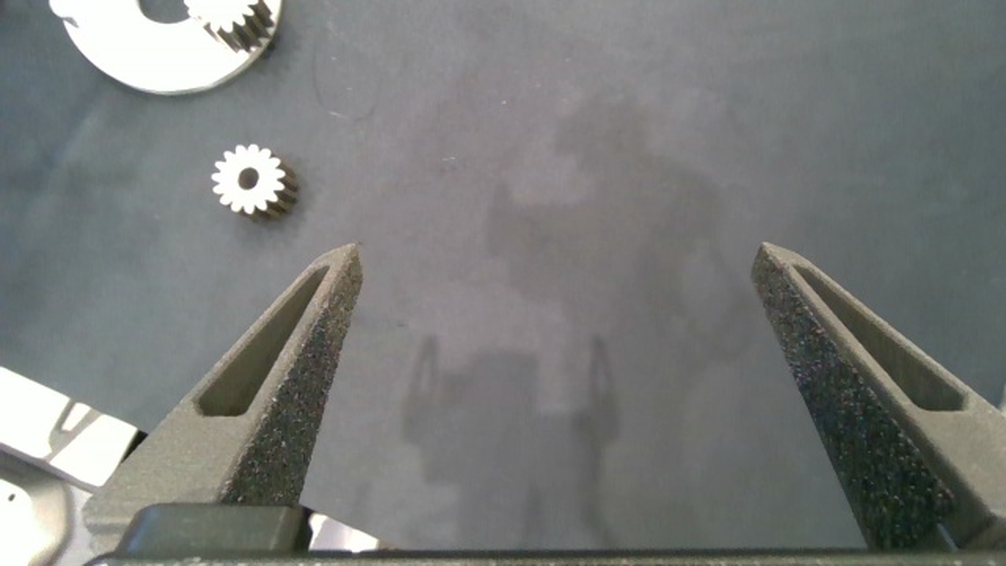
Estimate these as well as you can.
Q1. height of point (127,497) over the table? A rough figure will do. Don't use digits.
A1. Two hundred fifty-seven millimetres.

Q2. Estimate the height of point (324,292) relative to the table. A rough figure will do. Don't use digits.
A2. Two hundred twenty millimetres.

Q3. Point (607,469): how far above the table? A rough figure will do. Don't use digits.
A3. Zero millimetres.

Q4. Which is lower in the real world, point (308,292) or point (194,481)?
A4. Point (308,292).

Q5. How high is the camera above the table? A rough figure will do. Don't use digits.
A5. Three hundred twenty-five millimetres.

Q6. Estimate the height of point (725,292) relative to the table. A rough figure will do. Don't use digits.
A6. Zero millimetres.

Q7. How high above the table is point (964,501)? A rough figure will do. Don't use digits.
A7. Two hundred sixty millimetres.

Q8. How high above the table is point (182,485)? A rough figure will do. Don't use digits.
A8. Two hundred fifty-six millimetres.

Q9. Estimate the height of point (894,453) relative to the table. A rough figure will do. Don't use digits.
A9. Two hundred forty-eight millimetres.

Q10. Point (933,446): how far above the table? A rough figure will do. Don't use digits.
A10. Two hundred fifty-six millimetres.

